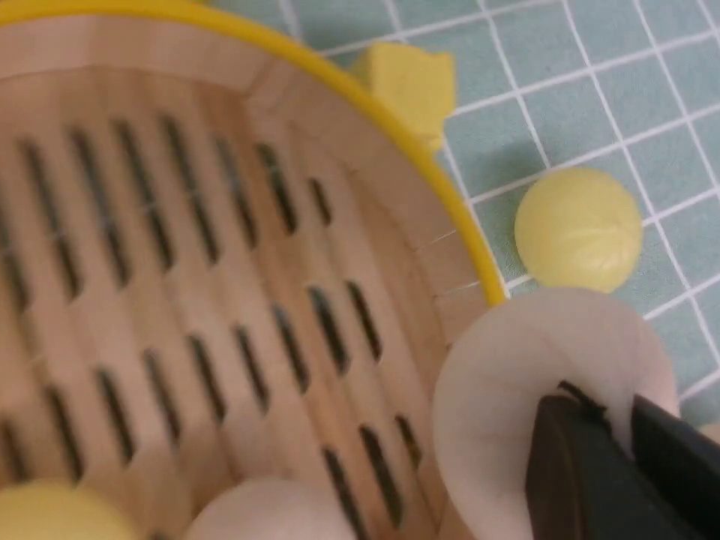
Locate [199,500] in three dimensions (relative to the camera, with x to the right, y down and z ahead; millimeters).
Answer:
(-46, 67, 193)

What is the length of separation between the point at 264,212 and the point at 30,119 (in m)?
0.075

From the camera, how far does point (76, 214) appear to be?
0.649ft

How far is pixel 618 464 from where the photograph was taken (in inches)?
3.67

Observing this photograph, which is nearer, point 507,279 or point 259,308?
point 259,308

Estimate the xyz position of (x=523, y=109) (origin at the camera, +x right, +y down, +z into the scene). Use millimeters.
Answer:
(78, -77, 329)

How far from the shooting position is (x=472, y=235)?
225mm

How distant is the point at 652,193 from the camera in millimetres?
352

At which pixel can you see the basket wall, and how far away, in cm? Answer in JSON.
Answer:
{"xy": [331, 151], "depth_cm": 23.7}

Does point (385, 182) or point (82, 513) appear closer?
point (82, 513)

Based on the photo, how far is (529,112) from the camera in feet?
1.081

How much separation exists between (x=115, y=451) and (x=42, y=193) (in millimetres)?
80

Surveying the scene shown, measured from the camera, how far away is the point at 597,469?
92 millimetres

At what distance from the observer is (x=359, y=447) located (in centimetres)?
21.7

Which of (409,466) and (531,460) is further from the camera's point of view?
(409,466)

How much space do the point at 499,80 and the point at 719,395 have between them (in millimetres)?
186

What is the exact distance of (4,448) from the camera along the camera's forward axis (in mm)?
177

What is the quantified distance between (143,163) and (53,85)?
0.034m
